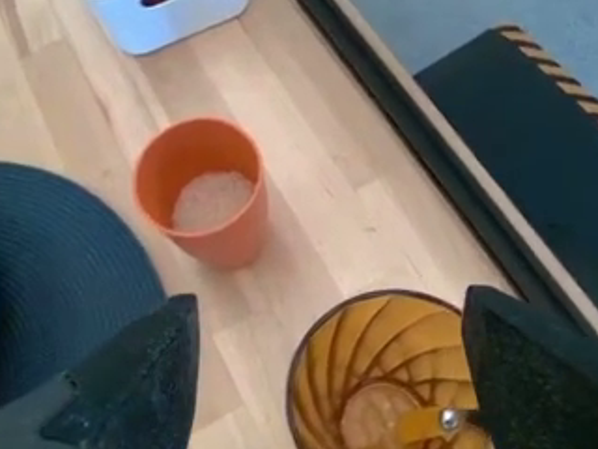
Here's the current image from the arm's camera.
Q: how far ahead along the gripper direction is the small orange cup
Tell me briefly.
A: 0.300 m or so.
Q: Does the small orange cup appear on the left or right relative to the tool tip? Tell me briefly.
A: left
